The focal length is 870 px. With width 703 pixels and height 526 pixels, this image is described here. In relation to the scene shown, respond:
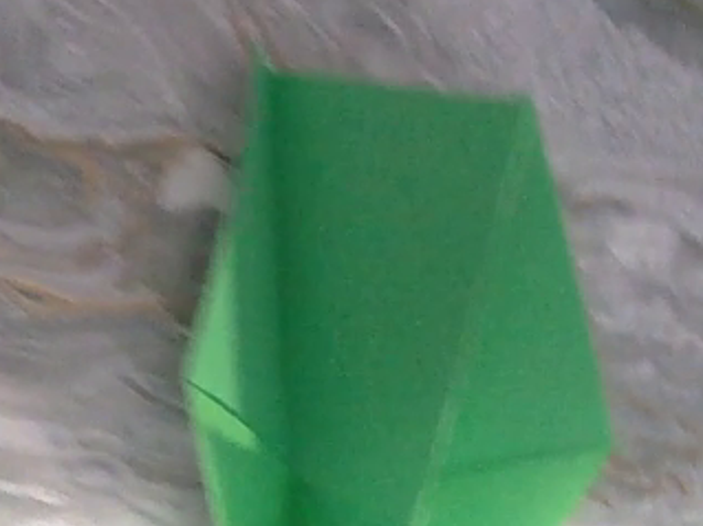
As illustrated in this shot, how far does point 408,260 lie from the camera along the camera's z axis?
19.6 centimetres

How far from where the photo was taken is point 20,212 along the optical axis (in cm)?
20.8

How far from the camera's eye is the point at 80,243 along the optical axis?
21.2cm

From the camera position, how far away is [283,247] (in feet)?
0.70

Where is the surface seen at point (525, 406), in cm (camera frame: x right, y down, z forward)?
(4.4, 3.7, 23.0)

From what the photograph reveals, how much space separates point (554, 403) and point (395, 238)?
70 mm

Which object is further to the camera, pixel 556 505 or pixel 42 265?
pixel 556 505

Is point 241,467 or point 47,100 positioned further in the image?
point 47,100

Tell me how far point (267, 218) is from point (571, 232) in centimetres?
9.6

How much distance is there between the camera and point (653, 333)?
26.7 centimetres

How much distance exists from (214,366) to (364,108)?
7.0cm

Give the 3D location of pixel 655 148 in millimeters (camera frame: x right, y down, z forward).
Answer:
(91, -34, 277)

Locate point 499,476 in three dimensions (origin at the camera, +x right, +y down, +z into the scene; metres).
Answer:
(0.037, 0.055, 0.224)

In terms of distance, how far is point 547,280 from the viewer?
240mm

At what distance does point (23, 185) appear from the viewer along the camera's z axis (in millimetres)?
209

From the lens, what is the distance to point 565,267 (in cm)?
24.3

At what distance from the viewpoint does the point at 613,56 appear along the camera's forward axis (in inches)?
10.91

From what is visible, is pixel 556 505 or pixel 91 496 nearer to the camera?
pixel 91 496

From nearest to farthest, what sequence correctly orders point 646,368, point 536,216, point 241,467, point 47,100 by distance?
point 241,467 < point 47,100 < point 536,216 < point 646,368

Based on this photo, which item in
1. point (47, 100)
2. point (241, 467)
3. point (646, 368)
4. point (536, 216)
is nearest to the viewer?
point (241, 467)

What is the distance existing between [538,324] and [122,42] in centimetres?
13.2

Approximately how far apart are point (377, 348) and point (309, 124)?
5.8 cm

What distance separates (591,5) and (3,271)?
190mm
